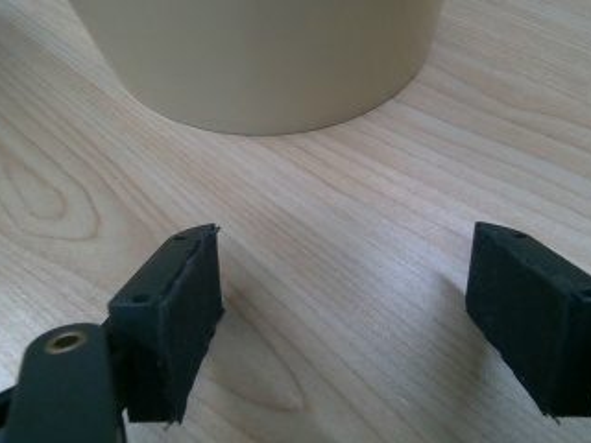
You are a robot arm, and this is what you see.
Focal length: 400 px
The spot at (558, 124) sits 13 centimetres from the camera.
The z-distance from the camera to the spot at (558, 220) is 12 centimetres.
Relative to the camera, the spot at (407, 266) is deeper than the spot at (159, 370) by 5 centimetres.
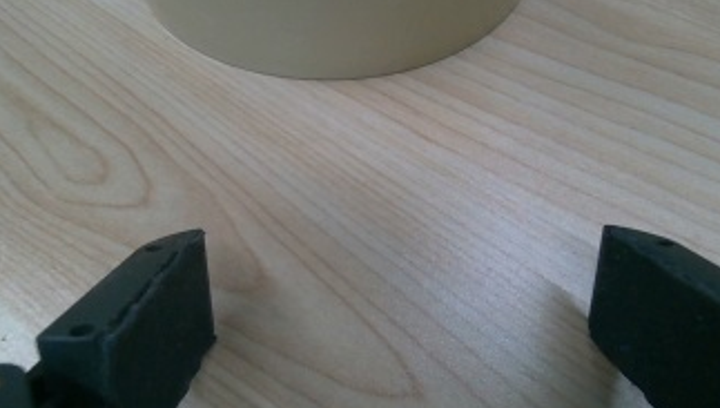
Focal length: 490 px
The spot at (255, 74) sits 14 centimetres from the camera.
The z-distance from the camera to the spot at (67, 161) is 12 centimetres.
Relative to the camera, the spot at (493, 81) is deeper than the spot at (208, 406) by 4 centimetres.
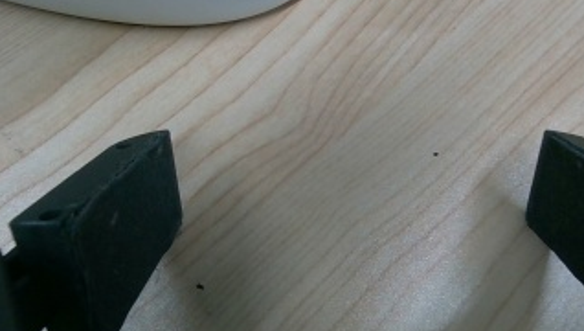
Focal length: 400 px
The spot at (531, 186) sits 10 centimetres from the camera.
The z-distance from the camera to the spot at (146, 175) is 8 centimetres.
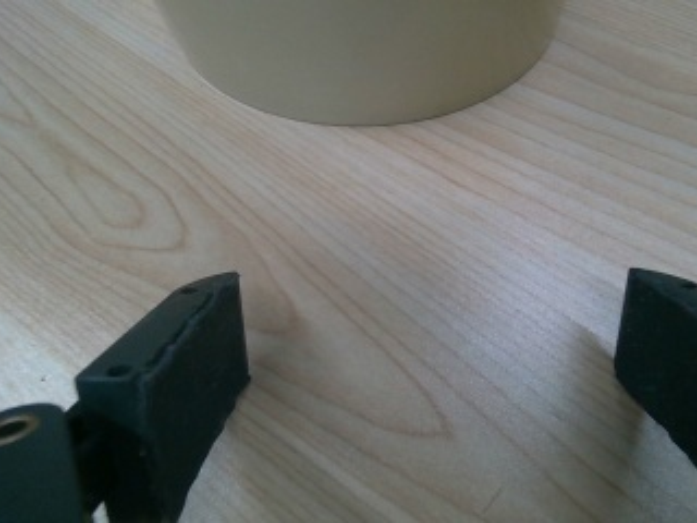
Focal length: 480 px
The spot at (332, 362) sits 10 centimetres from the camera.
The z-distance from the camera to the spot at (650, 210) is 11 centimetres.
